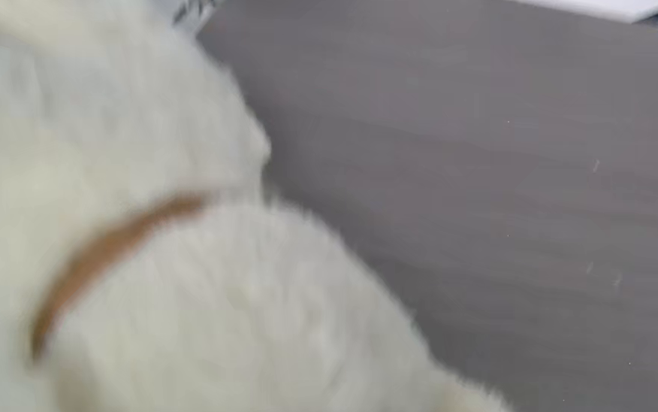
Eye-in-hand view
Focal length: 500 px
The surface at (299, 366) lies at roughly 117 mm from the camera.
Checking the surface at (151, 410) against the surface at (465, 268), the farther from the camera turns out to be the surface at (465, 268).
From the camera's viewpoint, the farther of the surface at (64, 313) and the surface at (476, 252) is the surface at (476, 252).
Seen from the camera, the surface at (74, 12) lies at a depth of 187 mm.
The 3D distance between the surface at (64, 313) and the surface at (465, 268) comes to 164 mm.
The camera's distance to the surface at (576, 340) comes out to 206 mm.
